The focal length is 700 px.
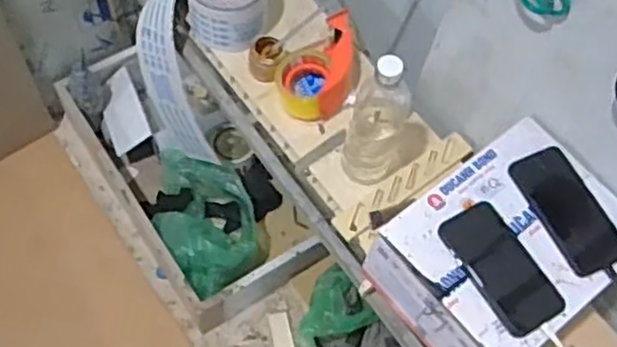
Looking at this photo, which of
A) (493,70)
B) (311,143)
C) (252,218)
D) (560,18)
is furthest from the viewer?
(252,218)

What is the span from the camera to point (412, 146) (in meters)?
1.085

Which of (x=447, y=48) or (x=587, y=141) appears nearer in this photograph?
(x=587, y=141)

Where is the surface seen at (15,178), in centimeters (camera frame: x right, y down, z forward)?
(-72.5, 1.2, 169.3)

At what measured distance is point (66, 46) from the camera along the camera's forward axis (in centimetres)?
150.7

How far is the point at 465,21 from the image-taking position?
3.160ft

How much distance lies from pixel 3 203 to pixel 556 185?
129.9cm

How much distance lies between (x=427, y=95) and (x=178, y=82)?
431mm

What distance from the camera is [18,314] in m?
1.770

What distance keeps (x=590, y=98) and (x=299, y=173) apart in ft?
1.400

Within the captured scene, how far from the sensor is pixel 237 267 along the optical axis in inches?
53.73

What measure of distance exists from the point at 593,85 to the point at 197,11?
585 millimetres

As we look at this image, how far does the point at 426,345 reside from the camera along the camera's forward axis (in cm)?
95.1

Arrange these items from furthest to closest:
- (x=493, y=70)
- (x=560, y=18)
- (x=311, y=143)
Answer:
(x=311, y=143), (x=493, y=70), (x=560, y=18)

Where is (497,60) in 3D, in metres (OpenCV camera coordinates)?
(0.251, -0.150, 0.952)

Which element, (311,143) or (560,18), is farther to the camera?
(311,143)

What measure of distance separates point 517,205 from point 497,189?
0.103 feet

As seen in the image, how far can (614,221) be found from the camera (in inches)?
34.25

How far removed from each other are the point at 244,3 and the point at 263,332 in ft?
2.267

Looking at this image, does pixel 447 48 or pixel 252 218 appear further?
pixel 252 218

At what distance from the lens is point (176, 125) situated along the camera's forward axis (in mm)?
1300

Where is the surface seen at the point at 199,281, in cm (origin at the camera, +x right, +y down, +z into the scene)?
(-21.3, 21.1, 134.1)

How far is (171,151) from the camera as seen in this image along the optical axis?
4.864 feet
